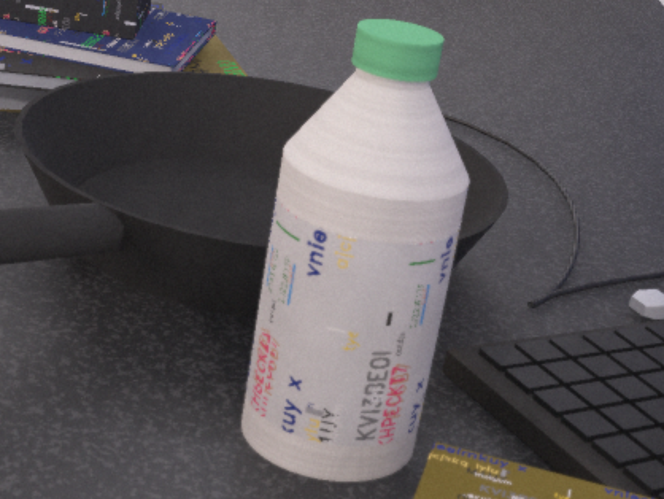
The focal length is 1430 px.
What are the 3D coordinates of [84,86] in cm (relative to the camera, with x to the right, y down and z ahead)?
(-12.9, -8.5, 75.3)

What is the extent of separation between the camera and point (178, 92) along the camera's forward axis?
0.793 metres

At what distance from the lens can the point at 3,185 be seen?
2.382ft

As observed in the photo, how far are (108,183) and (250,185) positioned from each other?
7.7cm

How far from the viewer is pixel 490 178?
72.6cm

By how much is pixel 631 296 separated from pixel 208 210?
21.6 centimetres

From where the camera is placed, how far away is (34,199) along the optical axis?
715 millimetres

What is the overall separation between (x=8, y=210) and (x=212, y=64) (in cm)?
36.7

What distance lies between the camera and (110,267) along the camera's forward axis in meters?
0.643

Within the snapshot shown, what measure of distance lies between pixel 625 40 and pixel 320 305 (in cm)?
82.6

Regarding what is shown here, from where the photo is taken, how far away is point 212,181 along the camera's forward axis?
0.765 meters

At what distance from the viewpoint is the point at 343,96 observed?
0.491 metres

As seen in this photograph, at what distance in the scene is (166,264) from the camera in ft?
2.020

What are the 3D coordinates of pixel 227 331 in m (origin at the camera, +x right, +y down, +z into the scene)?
(-0.045, 0.035, 0.617)
